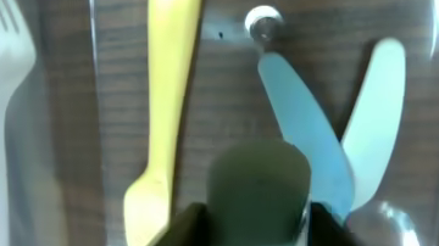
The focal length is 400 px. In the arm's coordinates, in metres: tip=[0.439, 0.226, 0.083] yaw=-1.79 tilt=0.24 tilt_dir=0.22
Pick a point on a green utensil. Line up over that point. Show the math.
Green utensil: pixel (256, 190)
Spot straight below the gripper: (249, 224)
Error right in the image ≈ 0.002 m
Error up in the image ≈ 0.013 m
Image right, in the arm's axes = (cos(yaw), sin(yaw)) = (cos(-1.79), sin(-1.79)) = (-0.217, -0.976)
Image up, in the arm's axes = (-sin(yaw), cos(yaw)) = (0.976, -0.217)
Move = error right × image right + error up × image up = 0.002 × (-0.217, -0.976) + 0.013 × (0.976, -0.217) = (0.012, -0.005) m
Goal = tip + move = (0.439, 0.226) + (0.012, -0.005) = (0.451, 0.221) m
Distance to move = √(0.012² + (-0.005)²) = 0.013 m
Lined up before moving (within 0.02 m)? 0.013 < 0.02, so yes
